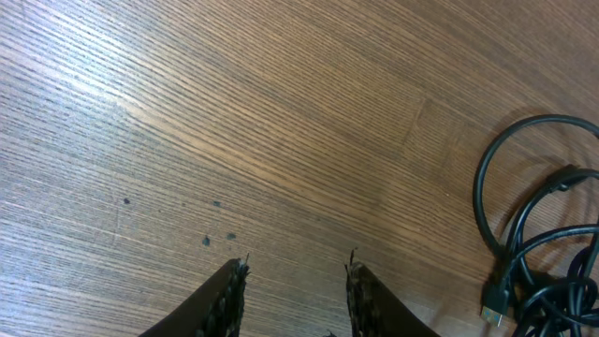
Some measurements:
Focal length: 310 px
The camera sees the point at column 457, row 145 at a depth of 21.5 cm.
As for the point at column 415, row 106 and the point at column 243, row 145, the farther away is the point at column 415, row 106.
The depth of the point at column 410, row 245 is 21.1 cm.
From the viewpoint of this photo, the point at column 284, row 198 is 18.5 cm away.
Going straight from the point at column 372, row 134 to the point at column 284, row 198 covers 7.0 cm.
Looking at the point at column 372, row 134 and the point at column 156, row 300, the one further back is the point at column 372, row 134.
